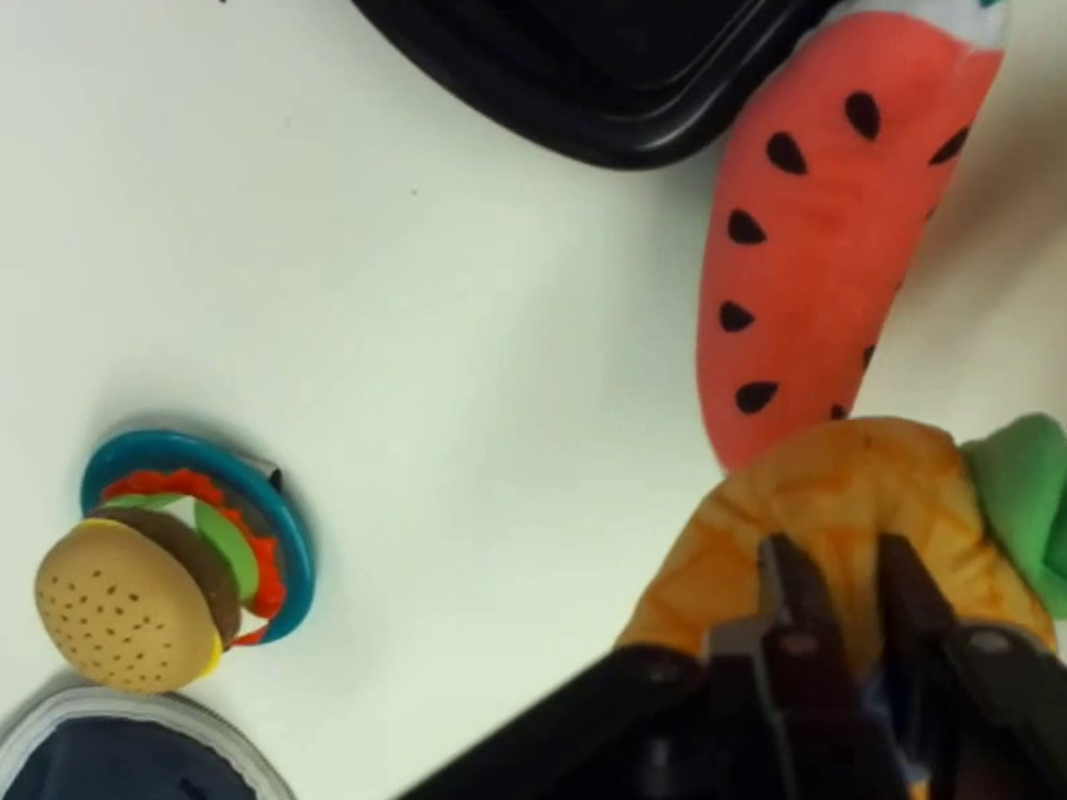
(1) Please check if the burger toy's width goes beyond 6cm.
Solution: Yes
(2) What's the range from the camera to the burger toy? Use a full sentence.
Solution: Looking through the camera, the burger toy is about 33.7cm away.
